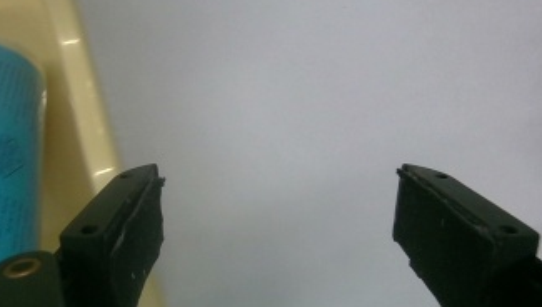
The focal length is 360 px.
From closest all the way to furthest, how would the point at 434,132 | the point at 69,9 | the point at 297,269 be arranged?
the point at 69,9
the point at 297,269
the point at 434,132

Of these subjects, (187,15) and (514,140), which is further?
(514,140)

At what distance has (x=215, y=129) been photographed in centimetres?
28.9

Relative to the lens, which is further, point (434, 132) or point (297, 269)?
point (434, 132)

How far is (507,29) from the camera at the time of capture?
1.258 ft

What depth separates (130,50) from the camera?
10.65 inches

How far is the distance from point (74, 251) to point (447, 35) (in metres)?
0.385

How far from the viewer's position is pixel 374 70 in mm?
335

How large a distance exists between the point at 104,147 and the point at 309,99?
0.171m

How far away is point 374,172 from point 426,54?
124 mm

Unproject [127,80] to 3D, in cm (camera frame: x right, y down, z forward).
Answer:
(-11.0, -5.5, 26.9)

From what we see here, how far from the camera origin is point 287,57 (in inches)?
12.21

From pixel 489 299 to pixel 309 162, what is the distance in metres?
0.245

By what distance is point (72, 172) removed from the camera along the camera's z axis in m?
0.252

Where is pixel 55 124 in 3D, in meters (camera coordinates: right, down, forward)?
(-0.157, -0.021, 0.250)

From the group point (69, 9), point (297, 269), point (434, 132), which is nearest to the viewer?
point (69, 9)

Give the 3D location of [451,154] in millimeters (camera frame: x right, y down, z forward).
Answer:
(170, 1, 358)

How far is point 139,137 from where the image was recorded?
0.270 metres

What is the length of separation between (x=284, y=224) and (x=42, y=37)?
0.234 m

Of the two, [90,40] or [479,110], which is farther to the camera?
[479,110]

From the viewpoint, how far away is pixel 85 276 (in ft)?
0.202

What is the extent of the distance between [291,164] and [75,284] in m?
0.252

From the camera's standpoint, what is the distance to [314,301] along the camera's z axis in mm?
310
